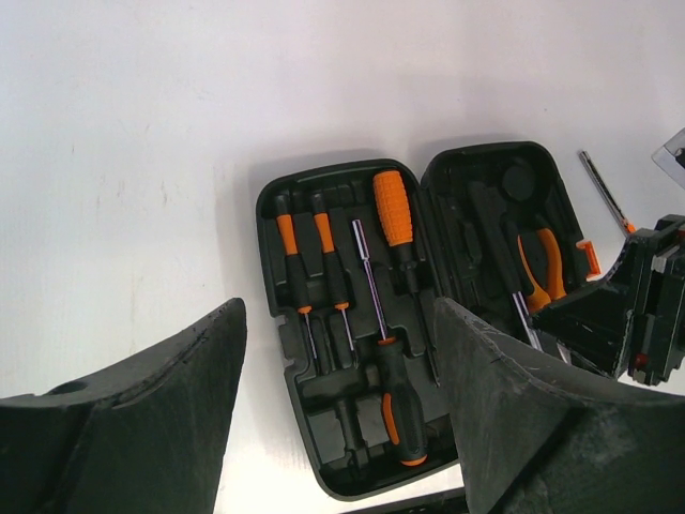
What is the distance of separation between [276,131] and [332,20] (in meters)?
0.130

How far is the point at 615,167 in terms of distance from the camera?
1.513ft

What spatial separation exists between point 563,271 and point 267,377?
29.2 centimetres

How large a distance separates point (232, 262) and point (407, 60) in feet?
0.859

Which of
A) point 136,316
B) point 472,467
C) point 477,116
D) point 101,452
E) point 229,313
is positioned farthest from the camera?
point 477,116

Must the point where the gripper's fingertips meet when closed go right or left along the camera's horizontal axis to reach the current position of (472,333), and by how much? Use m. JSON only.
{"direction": "right", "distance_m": 0.035}

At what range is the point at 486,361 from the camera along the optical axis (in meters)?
0.095

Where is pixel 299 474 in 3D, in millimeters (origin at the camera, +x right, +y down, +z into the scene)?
(-37, 171, 326)

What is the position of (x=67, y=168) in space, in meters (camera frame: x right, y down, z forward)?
(-0.213, -0.068, 0.316)

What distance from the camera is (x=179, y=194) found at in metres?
0.335

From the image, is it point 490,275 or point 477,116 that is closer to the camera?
point 490,275

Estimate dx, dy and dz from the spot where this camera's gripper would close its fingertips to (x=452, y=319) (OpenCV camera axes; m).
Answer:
(0.034, 0.000, -0.023)

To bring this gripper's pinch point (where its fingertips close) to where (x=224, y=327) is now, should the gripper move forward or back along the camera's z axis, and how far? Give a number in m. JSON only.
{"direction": "back", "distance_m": 0.026}

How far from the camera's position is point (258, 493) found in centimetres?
31.6

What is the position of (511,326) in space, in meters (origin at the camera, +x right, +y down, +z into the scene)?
(0.149, 0.061, 0.373)

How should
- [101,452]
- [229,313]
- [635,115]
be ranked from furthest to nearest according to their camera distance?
[635,115], [229,313], [101,452]

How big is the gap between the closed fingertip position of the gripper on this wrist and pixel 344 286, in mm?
185

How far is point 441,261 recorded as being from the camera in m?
0.356

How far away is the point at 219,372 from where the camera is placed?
0.118 meters

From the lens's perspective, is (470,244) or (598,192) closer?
(470,244)

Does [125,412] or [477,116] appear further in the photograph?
[477,116]

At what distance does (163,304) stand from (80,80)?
0.191 metres

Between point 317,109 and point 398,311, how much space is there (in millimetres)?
194

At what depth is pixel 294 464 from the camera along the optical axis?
32.6 cm

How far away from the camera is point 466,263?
37.0cm

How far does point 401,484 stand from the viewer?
31.1cm

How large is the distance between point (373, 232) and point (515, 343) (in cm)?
25.5
